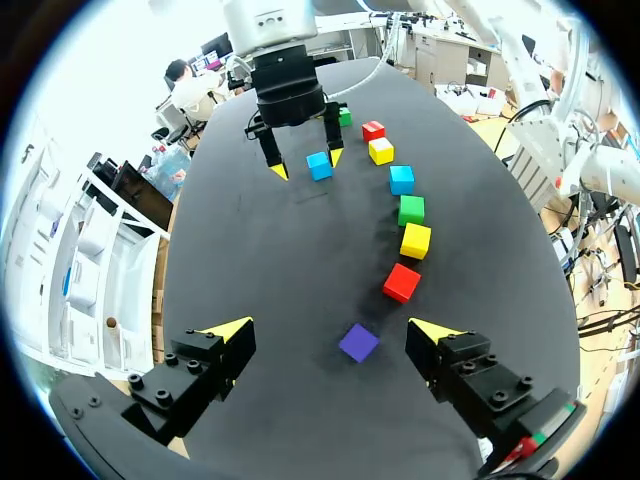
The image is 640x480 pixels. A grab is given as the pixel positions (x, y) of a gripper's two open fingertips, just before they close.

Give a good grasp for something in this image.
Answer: [[394, 239], [433, 250]]

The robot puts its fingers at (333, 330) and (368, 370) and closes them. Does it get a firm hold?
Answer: Yes

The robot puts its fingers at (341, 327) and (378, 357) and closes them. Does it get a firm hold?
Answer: Yes

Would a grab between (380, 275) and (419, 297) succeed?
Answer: Yes

